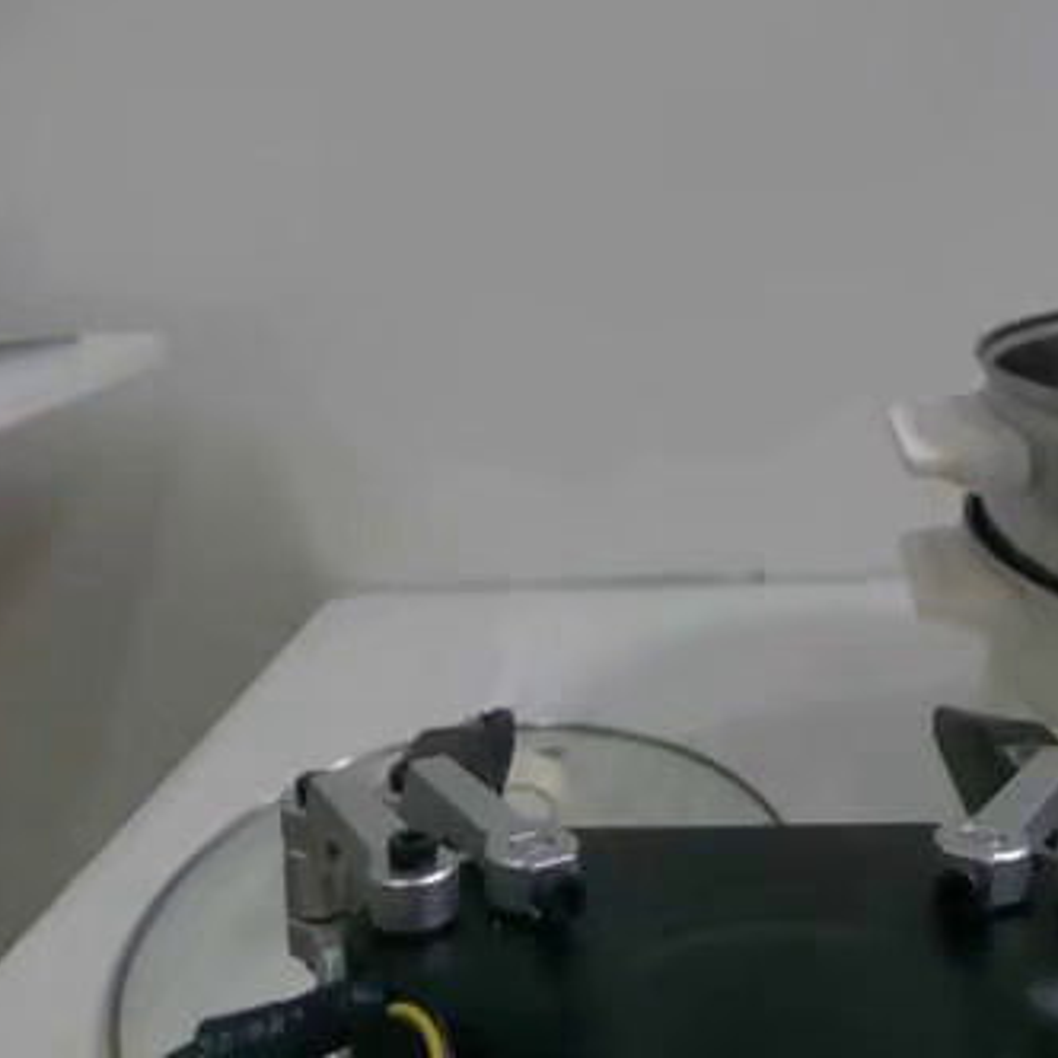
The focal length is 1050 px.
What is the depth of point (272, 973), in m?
0.416
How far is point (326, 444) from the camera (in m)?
0.759
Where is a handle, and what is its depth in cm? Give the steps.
Pixel: (963, 447)
Opposite edges: (897, 444), (1027, 444)
Span in pixels = 1027 - 897 = 130 px
Actual span: about 4.9 cm
Depth = focal length * actual span / span in pixels = 1050 * 4.9 / 130 = 39.6 cm
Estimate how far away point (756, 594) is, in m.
0.750
